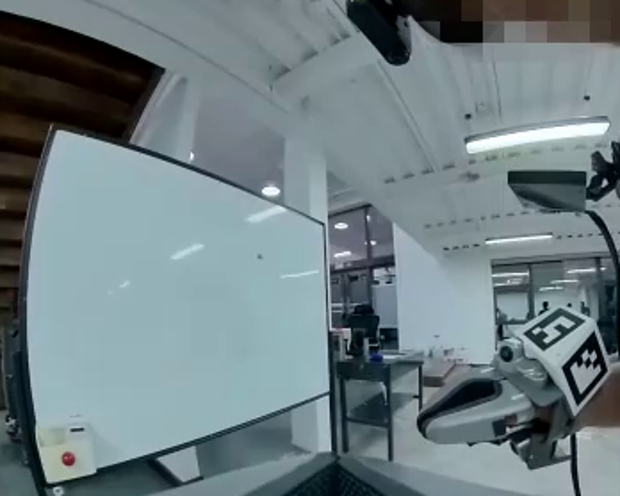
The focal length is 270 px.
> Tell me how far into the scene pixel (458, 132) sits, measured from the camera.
approx. 2.07 meters
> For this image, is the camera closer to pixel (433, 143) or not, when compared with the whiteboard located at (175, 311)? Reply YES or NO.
NO
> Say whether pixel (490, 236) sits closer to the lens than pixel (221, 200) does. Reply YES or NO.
NO
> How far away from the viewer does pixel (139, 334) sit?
approx. 0.64 meters
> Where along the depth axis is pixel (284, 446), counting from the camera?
approx. 1.60 meters
